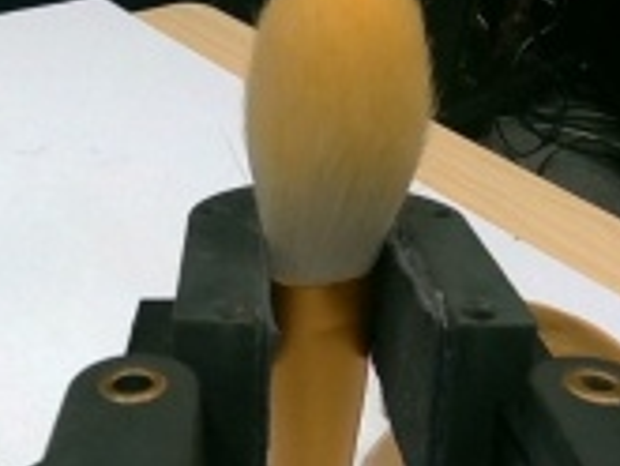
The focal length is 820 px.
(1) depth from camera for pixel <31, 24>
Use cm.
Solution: Estimated at 58.5 cm.
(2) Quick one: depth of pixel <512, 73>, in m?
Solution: 1.935 m.
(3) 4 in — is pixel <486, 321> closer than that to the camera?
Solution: Yes
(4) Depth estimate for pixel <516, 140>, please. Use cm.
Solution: 190.7 cm from the camera.
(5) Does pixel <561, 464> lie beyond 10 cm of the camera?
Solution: No
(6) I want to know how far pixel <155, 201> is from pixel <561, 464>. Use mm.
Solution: 375 mm or so.
